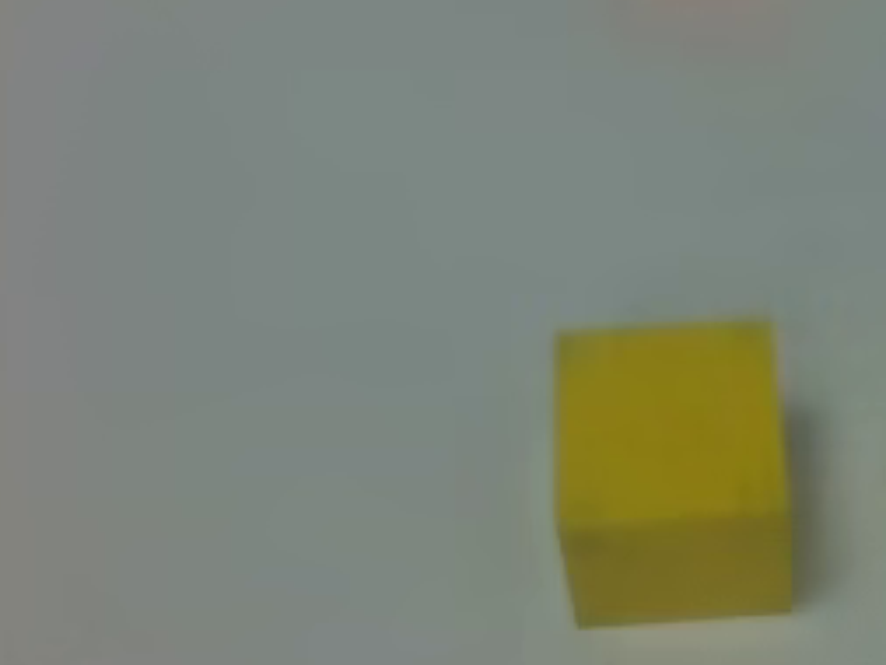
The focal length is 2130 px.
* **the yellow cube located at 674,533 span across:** 40 millimetres
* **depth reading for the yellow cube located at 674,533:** 371 millimetres
